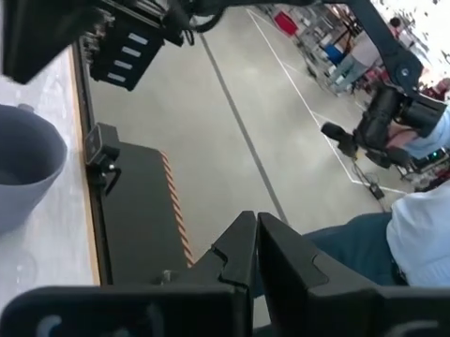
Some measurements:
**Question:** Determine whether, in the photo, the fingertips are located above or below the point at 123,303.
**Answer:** In the photo, the fingertips are above the point at 123,303.

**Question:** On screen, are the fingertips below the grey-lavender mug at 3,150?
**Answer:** Yes.

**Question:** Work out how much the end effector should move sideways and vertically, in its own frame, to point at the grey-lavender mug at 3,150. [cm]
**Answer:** The gripper should go 23.5 cm to the left and 2.6 cm down.

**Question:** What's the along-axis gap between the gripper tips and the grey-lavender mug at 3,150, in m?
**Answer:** I'd say 0.190 m.

